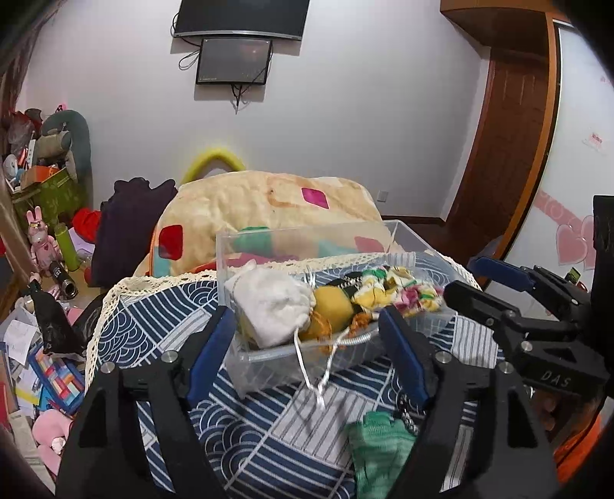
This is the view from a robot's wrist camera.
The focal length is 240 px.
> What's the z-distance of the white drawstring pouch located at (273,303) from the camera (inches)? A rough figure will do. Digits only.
6
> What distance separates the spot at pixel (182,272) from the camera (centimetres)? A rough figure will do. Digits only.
50
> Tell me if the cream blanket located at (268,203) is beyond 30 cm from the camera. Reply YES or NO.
YES
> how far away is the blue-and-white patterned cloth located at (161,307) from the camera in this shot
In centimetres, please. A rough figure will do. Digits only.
24
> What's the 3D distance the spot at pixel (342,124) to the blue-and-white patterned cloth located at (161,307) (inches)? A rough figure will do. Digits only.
59
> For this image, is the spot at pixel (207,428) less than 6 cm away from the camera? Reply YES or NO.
NO
